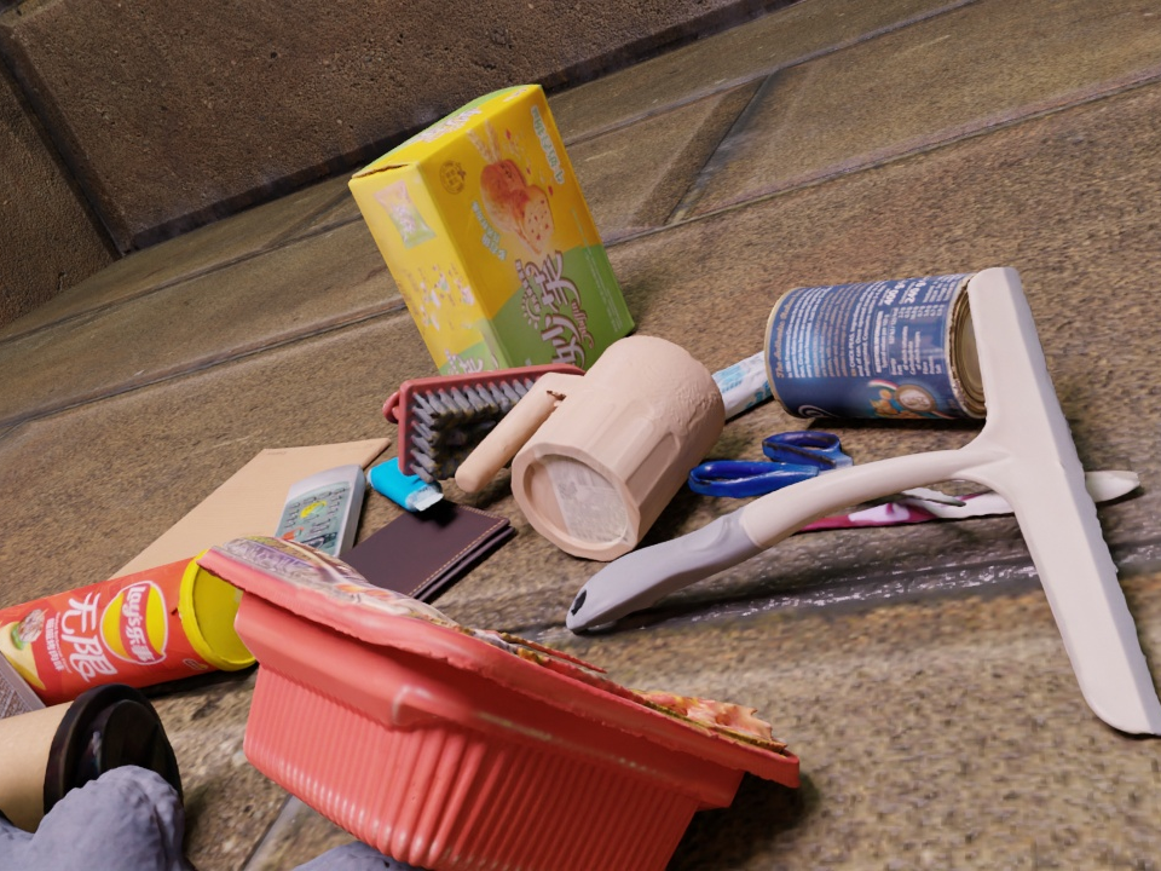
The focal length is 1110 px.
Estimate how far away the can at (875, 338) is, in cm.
59.4
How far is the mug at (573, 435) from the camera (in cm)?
62.0
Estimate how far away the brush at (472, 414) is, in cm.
71.8
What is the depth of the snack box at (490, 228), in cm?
81.9
